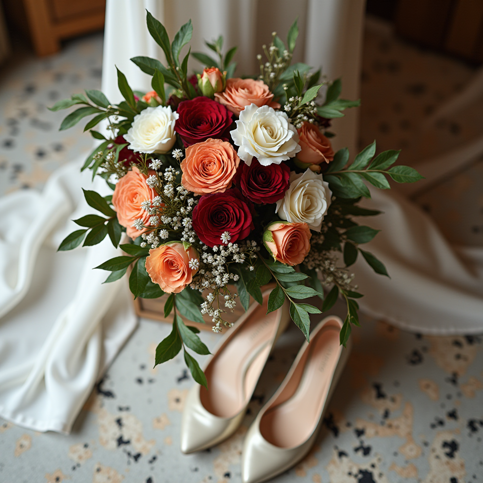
Q1. Jaw opening for the white rose located at (x=265, y=136), in mm? No need to be exact.
A1. 71 millimeters

Q2. Nearer to camera: the white rose located at (x=265, y=136), or the shoe insole located at (x=305, y=393)?
A2. the white rose

Q3. Tell me if the dark crimson rose located at (x=222, y=217) is wider than 100 millimeters.
A3. no

Q4. how long is the thing, the peach rose located at (x=132, y=201)
(in mm) No need to be exact.
A4. 76 millimeters

Q5. Width across the bouquet of roses, please. (in mm) No need to be exact.
A5. 377 millimeters

